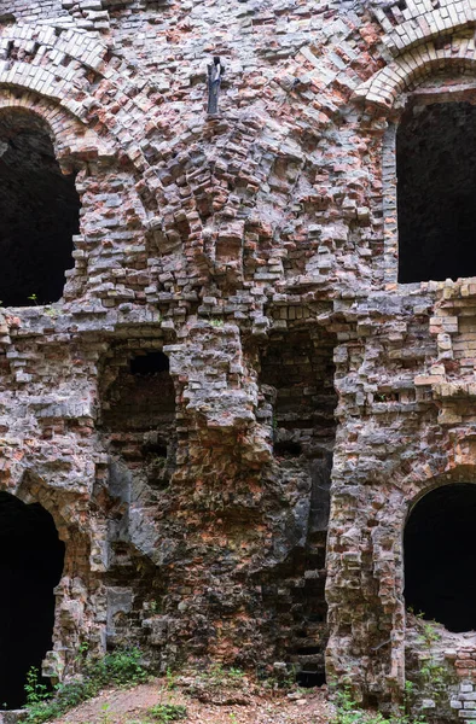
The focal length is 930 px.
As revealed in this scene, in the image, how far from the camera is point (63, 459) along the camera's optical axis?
28.3 ft

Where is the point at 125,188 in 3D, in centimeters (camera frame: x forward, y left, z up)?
(936, 114, 174)

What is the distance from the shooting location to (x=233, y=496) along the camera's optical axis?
8.43 metres

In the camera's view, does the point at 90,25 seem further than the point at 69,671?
Yes

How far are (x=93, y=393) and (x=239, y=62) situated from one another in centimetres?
367

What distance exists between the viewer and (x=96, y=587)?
8570mm

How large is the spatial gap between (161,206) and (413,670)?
4.84 m

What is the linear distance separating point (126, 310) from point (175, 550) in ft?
7.57

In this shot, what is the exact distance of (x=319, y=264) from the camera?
28.8 ft

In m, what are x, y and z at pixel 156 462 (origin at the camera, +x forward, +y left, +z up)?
(9.01, 0.79, -0.98)

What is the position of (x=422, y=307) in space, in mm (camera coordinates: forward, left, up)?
(8445, -1671, 498)

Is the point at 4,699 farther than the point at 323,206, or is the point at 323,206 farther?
the point at 4,699

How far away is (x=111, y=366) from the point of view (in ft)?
30.0

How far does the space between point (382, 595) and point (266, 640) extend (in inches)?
45.9

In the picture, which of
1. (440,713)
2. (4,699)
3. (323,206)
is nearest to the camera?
(440,713)

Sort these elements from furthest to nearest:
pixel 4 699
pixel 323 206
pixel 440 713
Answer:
pixel 4 699 → pixel 323 206 → pixel 440 713

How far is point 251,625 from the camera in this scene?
8.18 m

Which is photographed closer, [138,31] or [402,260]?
[138,31]

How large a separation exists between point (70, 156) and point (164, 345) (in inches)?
90.2

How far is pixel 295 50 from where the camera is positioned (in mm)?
9398

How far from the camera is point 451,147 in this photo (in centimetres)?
1060

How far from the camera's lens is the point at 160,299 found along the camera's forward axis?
8875 millimetres

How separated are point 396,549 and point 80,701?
9.86 feet
